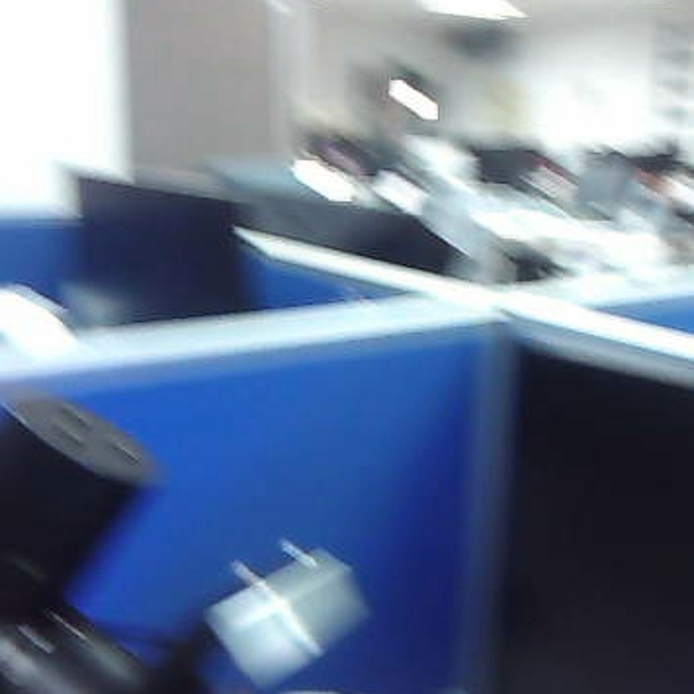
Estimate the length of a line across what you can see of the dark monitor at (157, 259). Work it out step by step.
Actual span ~ 16.3 cm
Edges: (157, 188), (157, 319)
Apparent span = 319 - 188 = 131 px
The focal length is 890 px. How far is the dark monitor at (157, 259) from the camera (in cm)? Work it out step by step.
Depth = focal length * actual span / apparent span = 890 * 16.3 / 131 = 110.7 cm
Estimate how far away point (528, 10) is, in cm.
551.5
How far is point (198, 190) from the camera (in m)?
1.041
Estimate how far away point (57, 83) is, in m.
3.111
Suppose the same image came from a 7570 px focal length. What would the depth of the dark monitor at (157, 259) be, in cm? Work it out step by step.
Depth = focal length * actual span / apparent span = 7570 * 16.3 / 131 = 941.9 cm
